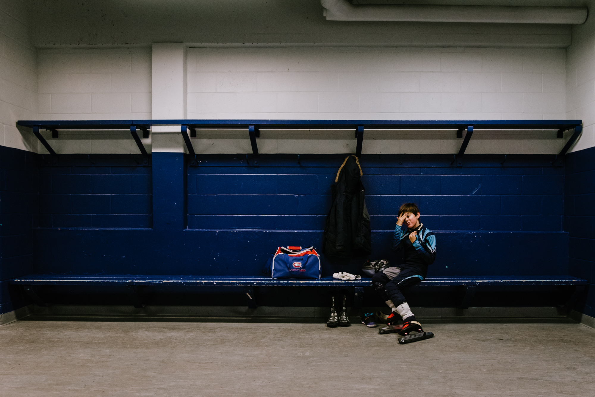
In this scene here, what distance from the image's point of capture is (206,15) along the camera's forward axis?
3.67 meters

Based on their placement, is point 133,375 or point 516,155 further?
point 516,155

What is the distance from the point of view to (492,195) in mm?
3676

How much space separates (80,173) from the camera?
3.78 m

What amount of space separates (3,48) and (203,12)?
6.81 feet

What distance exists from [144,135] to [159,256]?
1.37 metres

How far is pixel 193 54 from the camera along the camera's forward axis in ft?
12.3

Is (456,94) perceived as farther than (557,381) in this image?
Yes

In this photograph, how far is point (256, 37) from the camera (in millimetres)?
3689

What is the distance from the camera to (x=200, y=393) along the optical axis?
6.89 feet

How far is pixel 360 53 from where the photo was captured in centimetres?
373

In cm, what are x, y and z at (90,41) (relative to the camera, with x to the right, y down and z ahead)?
(-235, -179, 375)

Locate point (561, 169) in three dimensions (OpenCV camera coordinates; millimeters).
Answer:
(2949, -322, 3672)

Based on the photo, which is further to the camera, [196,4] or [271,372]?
[196,4]

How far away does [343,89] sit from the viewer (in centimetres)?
373

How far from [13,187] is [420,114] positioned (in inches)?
176

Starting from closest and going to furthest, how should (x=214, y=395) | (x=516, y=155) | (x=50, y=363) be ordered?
(x=214, y=395)
(x=50, y=363)
(x=516, y=155)

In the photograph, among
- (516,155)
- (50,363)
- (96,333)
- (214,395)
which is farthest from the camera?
(516,155)

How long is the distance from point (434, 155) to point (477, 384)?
231 cm

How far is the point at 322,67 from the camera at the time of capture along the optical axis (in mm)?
3732

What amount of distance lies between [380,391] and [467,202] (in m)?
2.39

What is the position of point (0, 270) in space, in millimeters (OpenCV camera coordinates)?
(-2998, 723, 3318)

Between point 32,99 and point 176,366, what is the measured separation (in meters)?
3.44
